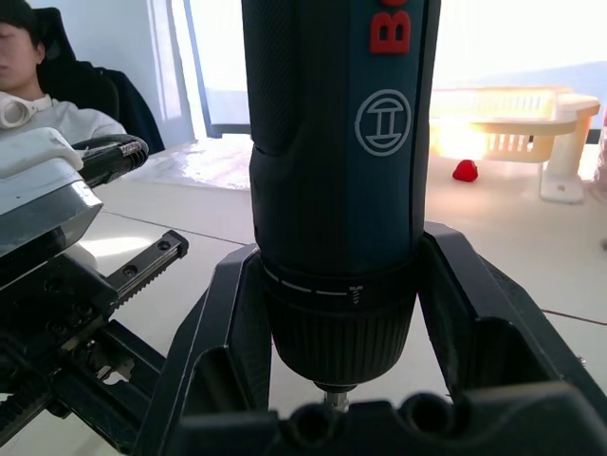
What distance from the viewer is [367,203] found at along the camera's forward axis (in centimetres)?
7.0

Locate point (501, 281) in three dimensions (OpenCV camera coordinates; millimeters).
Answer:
(37, 10, 68)

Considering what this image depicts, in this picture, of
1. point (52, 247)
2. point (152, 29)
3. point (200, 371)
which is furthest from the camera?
point (152, 29)

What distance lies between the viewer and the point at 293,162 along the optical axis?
0.07m

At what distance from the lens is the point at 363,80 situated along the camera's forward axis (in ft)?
0.21

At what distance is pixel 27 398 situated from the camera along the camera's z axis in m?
0.11

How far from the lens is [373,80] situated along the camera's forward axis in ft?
0.21

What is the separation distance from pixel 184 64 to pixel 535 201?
101.3 centimetres

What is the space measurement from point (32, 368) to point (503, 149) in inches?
19.22

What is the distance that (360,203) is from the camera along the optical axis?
0.07m

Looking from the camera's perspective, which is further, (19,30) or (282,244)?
(19,30)

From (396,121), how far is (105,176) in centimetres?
12.2

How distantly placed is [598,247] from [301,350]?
38.2 cm

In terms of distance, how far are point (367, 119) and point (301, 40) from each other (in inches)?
0.70

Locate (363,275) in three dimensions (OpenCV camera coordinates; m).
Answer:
(0.012, 0.010, 0.076)

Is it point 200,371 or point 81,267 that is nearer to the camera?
point 200,371

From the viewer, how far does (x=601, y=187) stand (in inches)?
15.39

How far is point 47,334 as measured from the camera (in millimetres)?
112

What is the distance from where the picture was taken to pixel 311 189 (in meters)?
0.07

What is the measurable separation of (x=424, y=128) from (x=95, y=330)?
124 millimetres

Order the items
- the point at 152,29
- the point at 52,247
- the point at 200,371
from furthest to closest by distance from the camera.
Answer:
the point at 152,29 → the point at 52,247 → the point at 200,371

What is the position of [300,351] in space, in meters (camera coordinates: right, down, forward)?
(-0.002, 0.031, 0.091)

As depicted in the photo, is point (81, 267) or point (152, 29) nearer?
point (81, 267)
